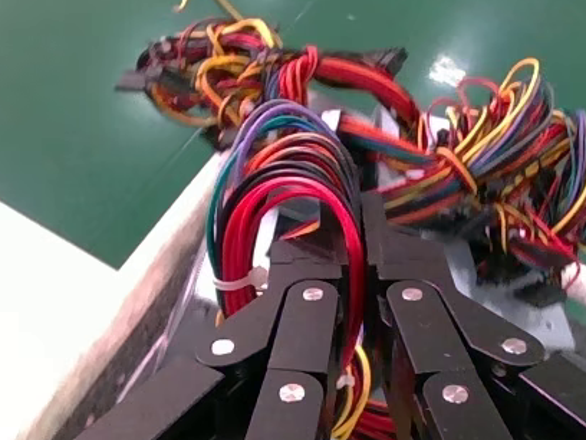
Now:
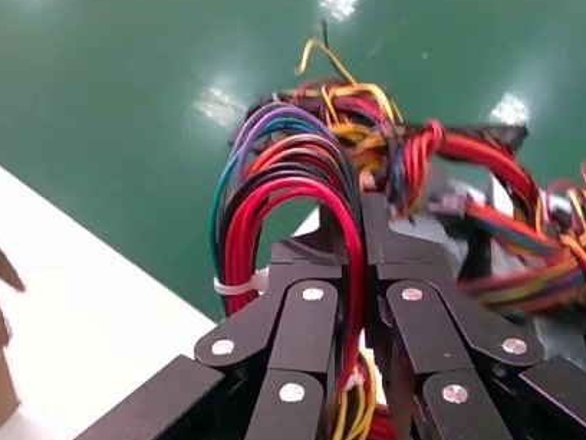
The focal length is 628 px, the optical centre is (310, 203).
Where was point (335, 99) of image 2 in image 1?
[221, 38]
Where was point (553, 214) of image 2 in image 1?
[434, 132]
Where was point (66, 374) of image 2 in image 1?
out of view
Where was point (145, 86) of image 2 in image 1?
[68, 64]
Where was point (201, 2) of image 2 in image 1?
out of view
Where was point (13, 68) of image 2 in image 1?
out of view
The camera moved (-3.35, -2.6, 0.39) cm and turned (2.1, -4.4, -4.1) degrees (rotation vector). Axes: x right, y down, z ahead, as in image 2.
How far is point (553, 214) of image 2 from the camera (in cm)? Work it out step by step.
Same point in image 1: (434, 132)
Lens distortion: small
Without the rotation = (434, 132) rotated by (-2.1, 4.4, 4.1) degrees = (489, 165)
Parallax in x = 489 - 553 = -64 px
Pixels from centre = 489 - 310 = 179 px
Depth = (focal length * move right - pixels from centre * move ahead) / parallax = (628 * (-3.35) - 179 * 0.39) / (-64) = (-2103.8 - 69.81) / (-64) = -2173.61 / (-64) = 34.0 cm
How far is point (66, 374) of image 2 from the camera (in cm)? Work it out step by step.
Same point in image 1: out of view, so can't triangulate
Depth by eye: about 55.8 cm
